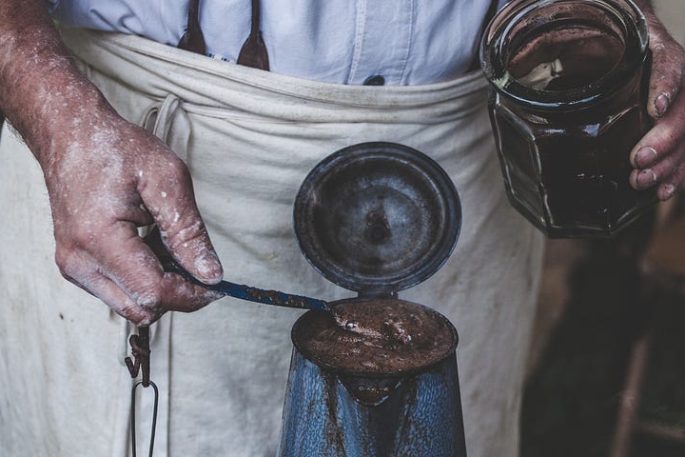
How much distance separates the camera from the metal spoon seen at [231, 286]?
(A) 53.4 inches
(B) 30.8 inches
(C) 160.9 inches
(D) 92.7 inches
(B) 30.8 inches
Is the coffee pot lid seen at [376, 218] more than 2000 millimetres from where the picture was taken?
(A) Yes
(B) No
(B) No
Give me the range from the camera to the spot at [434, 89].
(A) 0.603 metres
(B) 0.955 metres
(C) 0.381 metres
(B) 0.955 metres
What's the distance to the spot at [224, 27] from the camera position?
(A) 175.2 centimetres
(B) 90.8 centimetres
(B) 90.8 centimetres
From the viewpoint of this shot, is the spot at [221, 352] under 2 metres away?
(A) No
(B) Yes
(B) Yes
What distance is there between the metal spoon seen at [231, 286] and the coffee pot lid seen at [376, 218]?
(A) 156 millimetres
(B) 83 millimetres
(A) 156 millimetres
